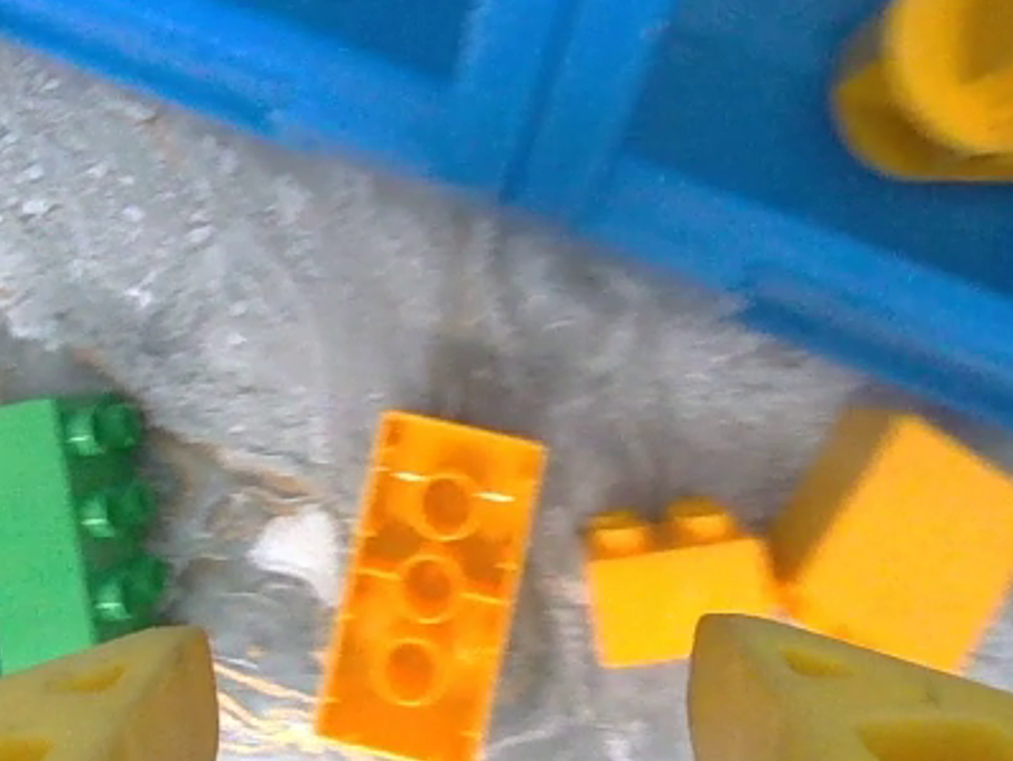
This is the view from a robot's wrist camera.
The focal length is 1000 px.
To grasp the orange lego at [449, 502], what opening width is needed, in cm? 3.2 cm wide.
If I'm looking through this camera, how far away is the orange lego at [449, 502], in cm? 19.2 cm, roughly.
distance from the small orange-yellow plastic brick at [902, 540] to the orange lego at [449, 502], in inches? Roughly 3.2 in in a straight line.
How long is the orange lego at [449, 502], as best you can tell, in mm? Roughly 63 mm.
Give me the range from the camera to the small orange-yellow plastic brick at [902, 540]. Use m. The small orange-yellow plastic brick at [902, 540] sits about 0.175 m away.
